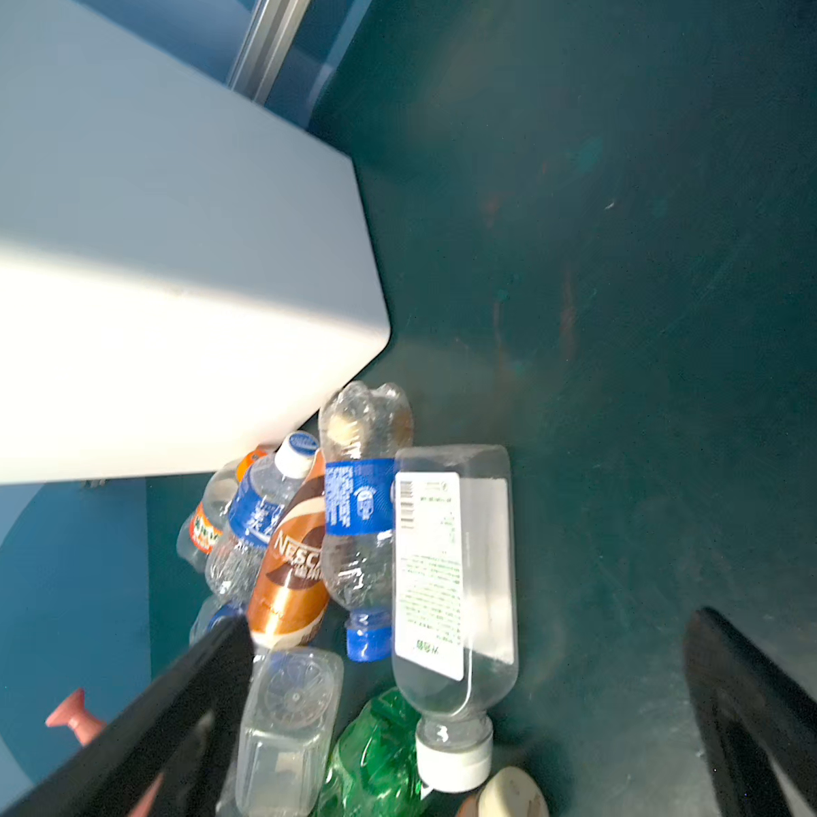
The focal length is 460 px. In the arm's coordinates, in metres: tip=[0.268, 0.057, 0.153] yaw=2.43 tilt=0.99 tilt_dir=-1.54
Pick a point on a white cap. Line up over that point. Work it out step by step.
White cap: pixel (452, 773)
Where the gripper would land: (691, 557)
Error right in the image ≈ -0.110 m
Error up in the image ≈ -0.103 m
Image right, in the arm's axes = (cos(yaw), sin(yaw)) = (cos(2.43), sin(2.43)) = (-0.757, 0.653)
Image up, in the arm's axes = (-sin(yaw), cos(yaw)) = (-0.653, -0.757)
Move = error right × image right + error up × image up = -0.110 × (-0.757, 0.653) + (-0.103) × (-0.653, -0.757) = (0.151, 0.006) m
New position = tip + move = (0.268, 0.057) + (0.151, 0.006) = (0.419, 0.063) m
Length of the move = √(0.151² + 0.006²) = 0.151 m
Lined up before moving (within 0.02 m)? 0.151 ≥ 0.02, so no
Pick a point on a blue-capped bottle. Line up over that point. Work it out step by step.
Blue-capped bottle: pixel (365, 418)
Where the gripper would land: (691, 557)
Error right in the image ≈ -0.172 m
Error up in the image ≈ 0.067 m
Image right, in the arm's axes = (cos(yaw), sin(yaw)) = (cos(2.43), sin(2.43)) = (-0.757, 0.653)
Image up, in the arm's axes = (-sin(yaw), cos(yaw)) = (-0.653, -0.757)
Move = error right × image right + error up × image up = -0.172 × (-0.757, 0.653) + 0.067 × (-0.653, -0.757) = (0.086, -0.163) m
New position = tip + move = (0.268, 0.057) + (0.086, -0.163) = (0.354, -0.106) m
Length of the move = √(0.086² + (-0.163)²) = 0.184 m
Lined up before moving (within 0.02 m)? 0.184 ≥ 0.02, so no
